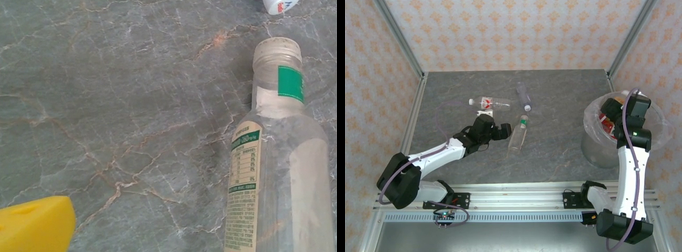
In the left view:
1. How much lateral travel brings the tool tip in line with the green-banded bottle at 279,170, in cm? A rough figure will do.
Right: 4 centimeters
2. how far ahead along the gripper direction is the green-banded bottle at 279,170
In cm, please. A rough figure will do.
7 centimeters
